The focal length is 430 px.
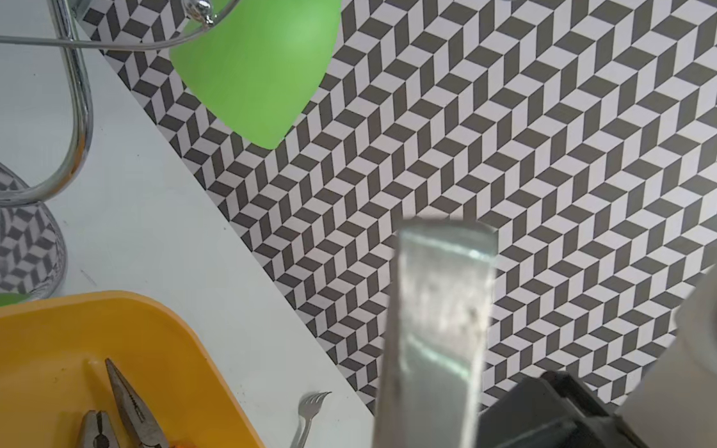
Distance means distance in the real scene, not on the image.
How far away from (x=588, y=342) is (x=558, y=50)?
1.130 feet

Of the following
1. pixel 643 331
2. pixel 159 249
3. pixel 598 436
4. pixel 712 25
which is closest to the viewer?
pixel 598 436

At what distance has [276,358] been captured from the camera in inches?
18.99

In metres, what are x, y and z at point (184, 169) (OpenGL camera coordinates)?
(-0.213, 0.057, -0.556)

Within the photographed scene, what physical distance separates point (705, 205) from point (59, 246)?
2.151ft

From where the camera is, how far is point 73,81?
0.238m

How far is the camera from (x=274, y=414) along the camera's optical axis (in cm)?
42.0

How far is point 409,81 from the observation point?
21.98 inches

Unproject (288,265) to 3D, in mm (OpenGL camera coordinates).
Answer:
(-101, -62, -636)

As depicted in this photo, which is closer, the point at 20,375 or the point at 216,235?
the point at 20,375

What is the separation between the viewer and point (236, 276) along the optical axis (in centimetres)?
52.0

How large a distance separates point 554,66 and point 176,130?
48.8 centimetres

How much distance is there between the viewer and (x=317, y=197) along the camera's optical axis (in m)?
0.610

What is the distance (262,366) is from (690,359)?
0.412 m

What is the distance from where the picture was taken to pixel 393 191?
587 millimetres

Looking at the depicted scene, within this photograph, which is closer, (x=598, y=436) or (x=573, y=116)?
(x=598, y=436)

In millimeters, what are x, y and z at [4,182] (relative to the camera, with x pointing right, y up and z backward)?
(-258, 25, -328)

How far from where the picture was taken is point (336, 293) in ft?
2.067

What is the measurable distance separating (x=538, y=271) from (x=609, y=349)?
145 mm

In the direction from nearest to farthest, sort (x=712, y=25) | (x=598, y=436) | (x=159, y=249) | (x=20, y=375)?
(x=598, y=436)
(x=20, y=375)
(x=159, y=249)
(x=712, y=25)

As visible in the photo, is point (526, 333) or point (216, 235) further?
point (526, 333)

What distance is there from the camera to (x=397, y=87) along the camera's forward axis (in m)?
0.562

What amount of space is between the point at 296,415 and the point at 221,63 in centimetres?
33.2
